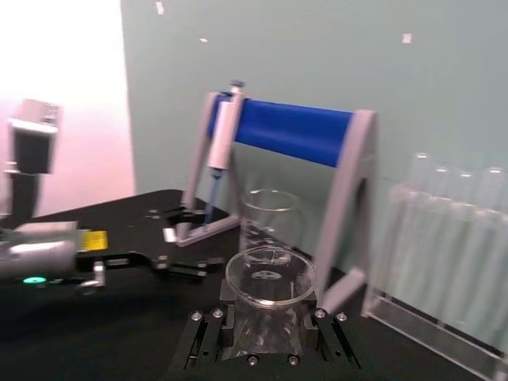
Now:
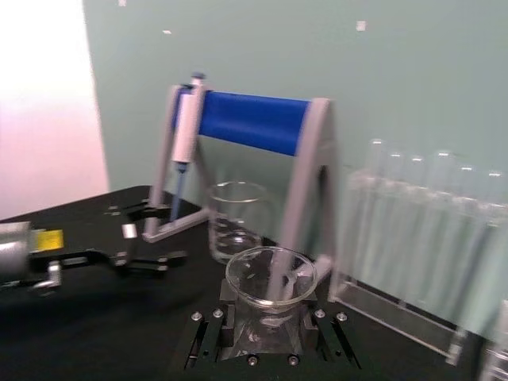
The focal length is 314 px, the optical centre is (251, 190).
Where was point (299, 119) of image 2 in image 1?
[342, 130]
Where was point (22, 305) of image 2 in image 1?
[60, 301]
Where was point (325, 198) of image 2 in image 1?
[361, 211]
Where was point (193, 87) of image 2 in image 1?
[232, 95]
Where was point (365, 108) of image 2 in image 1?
[407, 121]
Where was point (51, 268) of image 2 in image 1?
[96, 268]
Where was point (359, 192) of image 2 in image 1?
[399, 206]
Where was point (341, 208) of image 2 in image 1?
[377, 221]
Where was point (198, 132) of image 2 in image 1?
[235, 140]
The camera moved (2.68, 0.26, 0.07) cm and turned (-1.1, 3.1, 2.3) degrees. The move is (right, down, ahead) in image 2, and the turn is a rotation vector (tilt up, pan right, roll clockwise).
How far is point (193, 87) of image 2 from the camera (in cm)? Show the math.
Same point in image 1: (232, 95)
Lens distortion: small
Without the rotation = (232, 95) rotated by (1.1, -3.1, -2.3) degrees = (211, 89)
Parallax in x = 211 - 193 = 18 px
Pixels from centre = 211 - 251 = -40 px
Depth = (focal length * move right - pixels from centre * move ahead) / parallax = (314 * 2.68 - (-40) * 0.07) / 18 = (841.52 - (-2.8)) / 18 = 844.32 / 18 = 46.9 cm
